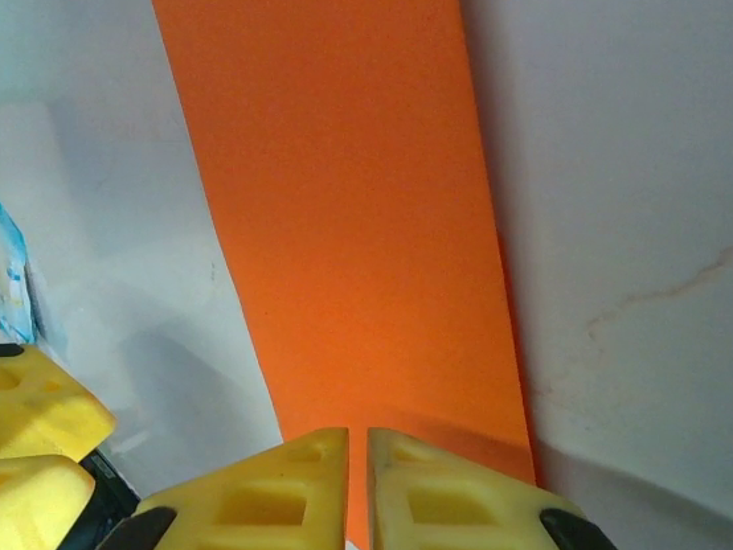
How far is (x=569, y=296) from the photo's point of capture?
8.3 centimetres

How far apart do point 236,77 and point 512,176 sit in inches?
2.97

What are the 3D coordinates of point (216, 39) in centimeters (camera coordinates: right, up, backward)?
(-3.7, 5.8, -12.4)

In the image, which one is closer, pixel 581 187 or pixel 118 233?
pixel 581 187

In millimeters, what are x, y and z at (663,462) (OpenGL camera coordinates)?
(46, -29, -82)

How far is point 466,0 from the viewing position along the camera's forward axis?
78 mm

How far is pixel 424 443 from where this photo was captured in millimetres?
84

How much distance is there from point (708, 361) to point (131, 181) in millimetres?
187

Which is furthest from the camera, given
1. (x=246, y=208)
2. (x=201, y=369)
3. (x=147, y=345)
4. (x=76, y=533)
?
(x=76, y=533)

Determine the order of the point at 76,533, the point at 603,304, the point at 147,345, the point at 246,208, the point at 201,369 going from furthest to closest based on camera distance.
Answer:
1. the point at 76,533
2. the point at 147,345
3. the point at 201,369
4. the point at 246,208
5. the point at 603,304

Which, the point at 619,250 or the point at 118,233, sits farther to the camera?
the point at 118,233

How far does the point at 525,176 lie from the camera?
81mm

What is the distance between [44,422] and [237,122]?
102 mm

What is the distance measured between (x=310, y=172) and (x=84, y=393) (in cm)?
9.3

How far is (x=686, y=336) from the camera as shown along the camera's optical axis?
0.073 meters

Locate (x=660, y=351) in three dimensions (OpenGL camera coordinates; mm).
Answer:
(42, -11, -76)

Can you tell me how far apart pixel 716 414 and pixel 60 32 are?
0.767 ft

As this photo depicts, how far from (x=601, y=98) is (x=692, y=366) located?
0.039 metres

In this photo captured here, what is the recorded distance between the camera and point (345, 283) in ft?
0.398

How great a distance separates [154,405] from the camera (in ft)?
0.905

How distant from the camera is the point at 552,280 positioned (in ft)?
0.276

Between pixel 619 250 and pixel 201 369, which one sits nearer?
pixel 619 250

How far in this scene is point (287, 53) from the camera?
0.108 metres
